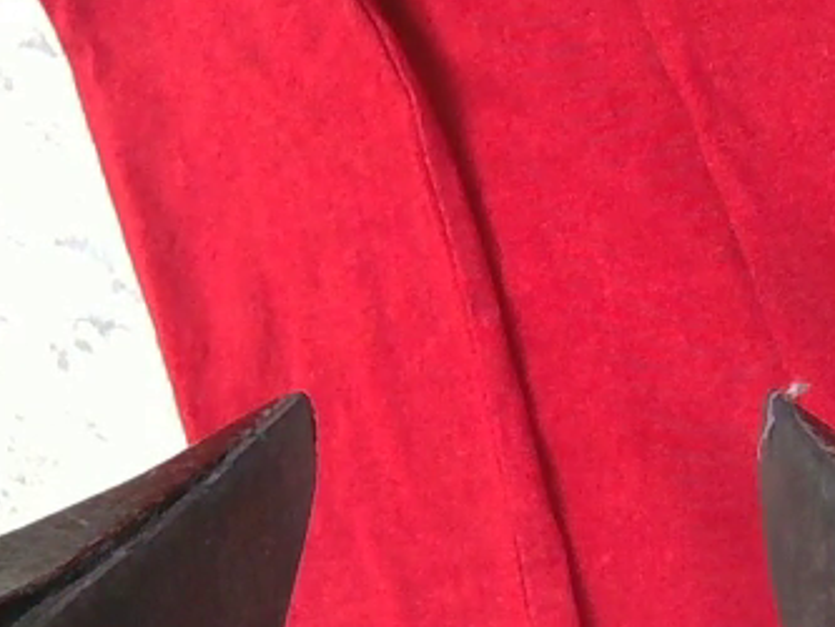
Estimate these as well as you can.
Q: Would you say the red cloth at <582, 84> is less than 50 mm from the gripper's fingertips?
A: No.
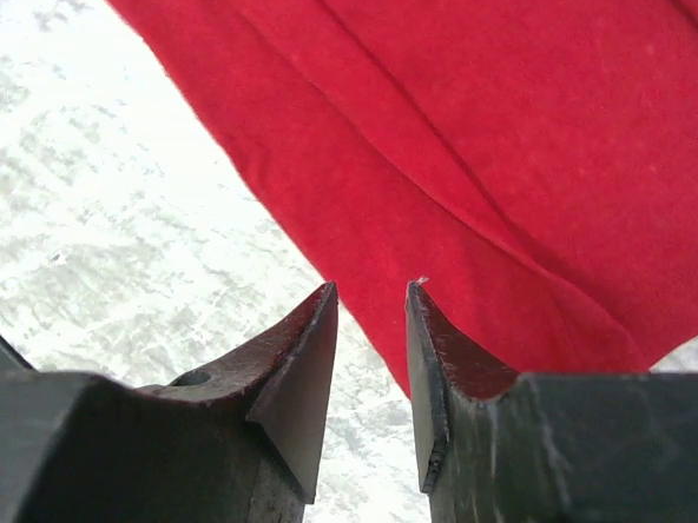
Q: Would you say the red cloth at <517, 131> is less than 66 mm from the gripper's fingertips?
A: No.
